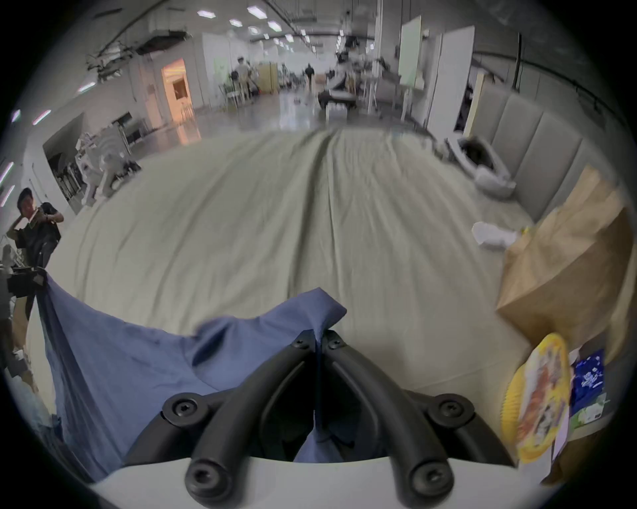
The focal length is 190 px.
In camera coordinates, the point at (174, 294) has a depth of 0.20 meters.
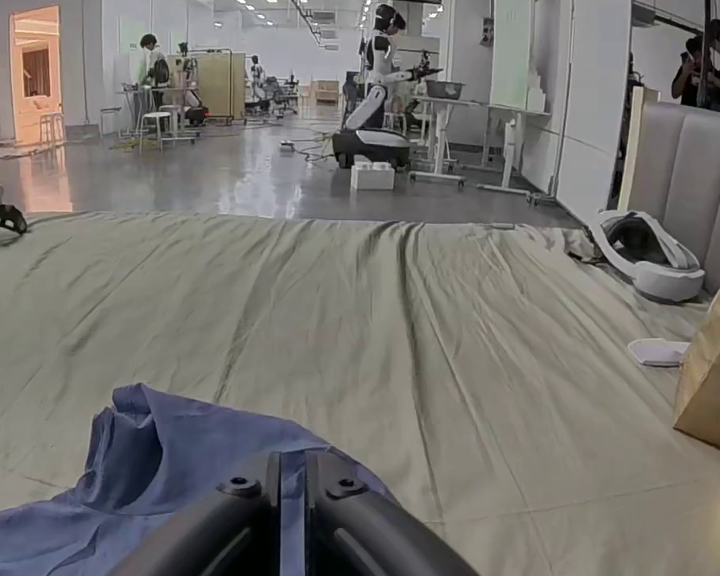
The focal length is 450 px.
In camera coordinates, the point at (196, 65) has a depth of 5.94 meters.
